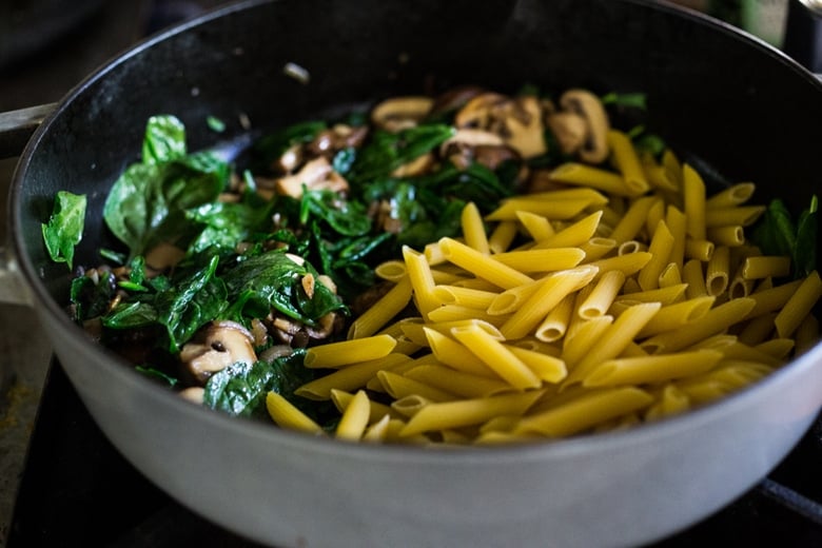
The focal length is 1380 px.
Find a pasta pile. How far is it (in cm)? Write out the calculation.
Pixel: (570, 315)
Edge pixels: (267, 399), (815, 273)
Apparent span = √((815 - 267)² + (399 - 273)²) = 562 px
Physical span ≈ 20.2 cm
Depth = focal length × physical span / apparent span = 1380 × 20.2 / 562 = 49.6 cm
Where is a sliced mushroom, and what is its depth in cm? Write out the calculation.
Pixel: (507, 120)
Edge pixels: (465, 105), (544, 136)
Apparent span = √((544 - 465)² + (136 - 105)²) = 85 px
Physical span ≈ 3.8 cm
Depth = focal length × physical span / apparent span = 1380 × 3.8 / 85 = 61.7 cm
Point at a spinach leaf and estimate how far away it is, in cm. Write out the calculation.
Pixel: (162, 189)
Edge pixels: (125, 245), (184, 132)
Apparent span = √((184 - 125)² + (245 - 132)²) = 127 px
Physical span ≈ 5.4 cm
Depth = focal length × physical span / apparent span = 1380 × 5.4 / 127 = 58.7 cm
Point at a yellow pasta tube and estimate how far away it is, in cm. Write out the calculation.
Pixel: (468, 412)
Edge pixels: (400, 431), (541, 394)
Apparent span = √((541 - 400)² + (431 - 394)²) = 146 px
Physical span ≈ 4.8 cm
Depth = focal length × physical span / apparent span = 1380 × 4.8 / 146 = 45.4 cm
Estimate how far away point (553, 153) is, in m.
0.62
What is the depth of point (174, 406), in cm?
41.1
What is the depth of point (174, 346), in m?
0.49
